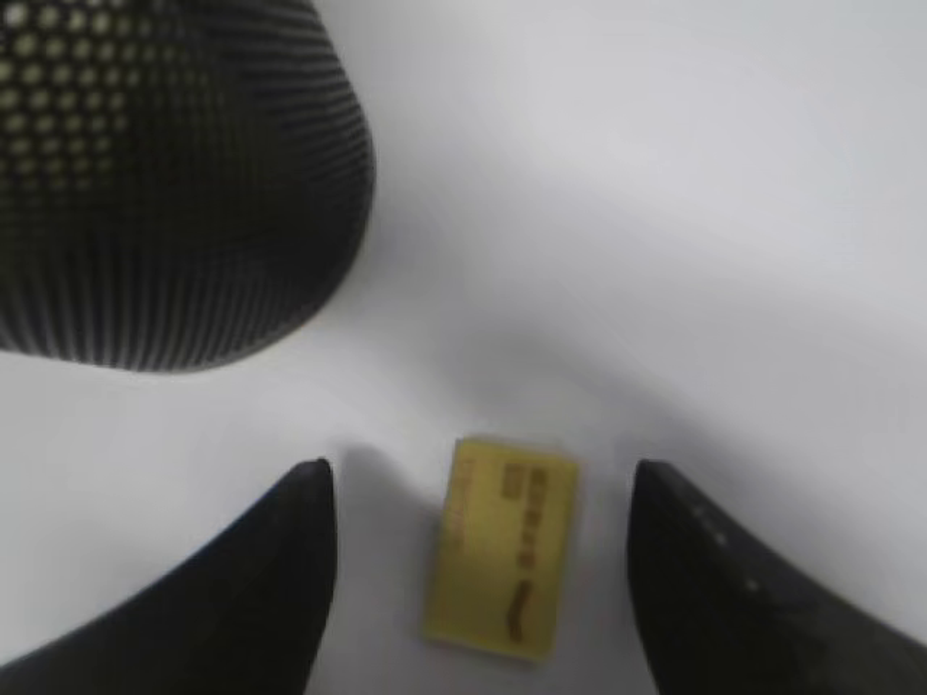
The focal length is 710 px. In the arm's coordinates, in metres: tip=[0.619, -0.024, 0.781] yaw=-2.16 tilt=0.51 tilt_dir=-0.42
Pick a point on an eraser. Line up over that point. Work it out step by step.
Eraser: at (503, 548)
Spot straight below the gripper: (477, 509)
Offset right in the image ≈ 0.005 m
Offset up in the image ≈ -0.005 m
Image right, in the arm's axes = (cos(yaw), sin(yaw)) = (cos(-2.16), sin(-2.16)) = (-0.556, -0.831)
Image up, in the arm's axes = (-sin(yaw), cos(yaw)) = (0.831, -0.556)
Move = offset right × image right + offset up × image up = 0.005 × (-0.556, -0.831) + (-0.005) × (0.831, -0.556) = (-0.007, -0.001) m
New position = tip + move = (0.619, -0.024) + (-0.007, -0.001) = (0.612, -0.025) m
Length of the move = √((-0.007)² + (-0.001)²) = 0.007 m
Lined up to begin with (within 0.02 m)? 0.007 < 0.02, so yes
